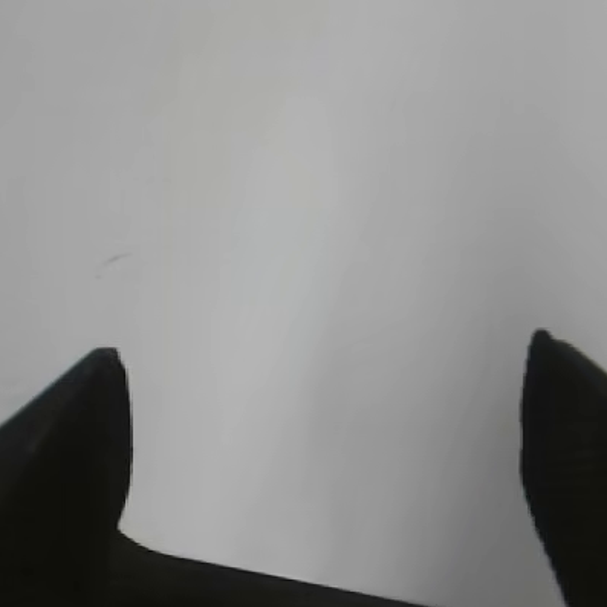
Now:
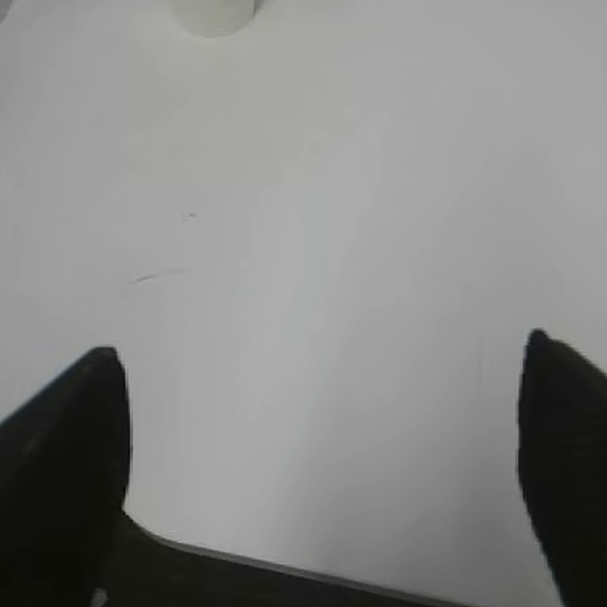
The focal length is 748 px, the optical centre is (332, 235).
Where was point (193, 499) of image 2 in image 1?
[188, 504]
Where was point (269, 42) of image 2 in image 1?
out of view
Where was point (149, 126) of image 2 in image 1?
[117, 68]
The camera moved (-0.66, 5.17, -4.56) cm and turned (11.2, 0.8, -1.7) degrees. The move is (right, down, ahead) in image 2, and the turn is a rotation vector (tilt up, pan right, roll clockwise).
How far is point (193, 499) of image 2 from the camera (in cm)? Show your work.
In image 1: (188, 504)
Lens distortion: small
With the camera's turn undone = (188, 504) rotated by (-11.2, -0.8, 1.7) degrees = (152, 680)
Disparity in y = 680 - 499 = 181 px
Pixels from centre = 680 - 235 = 445 px
Depth = (focal length * move down - pixels from centre * move ahead) / disparity = (748 * 5.17 - 445 * (-4.56)) / 181 = (3867.16 - (-2029.2)) / 181 = 5896.36 / 181 = 32.6 cm
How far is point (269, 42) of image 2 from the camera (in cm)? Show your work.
In image 1: out of view, so can't triangulate
Estimated depth ~ 47.9 cm
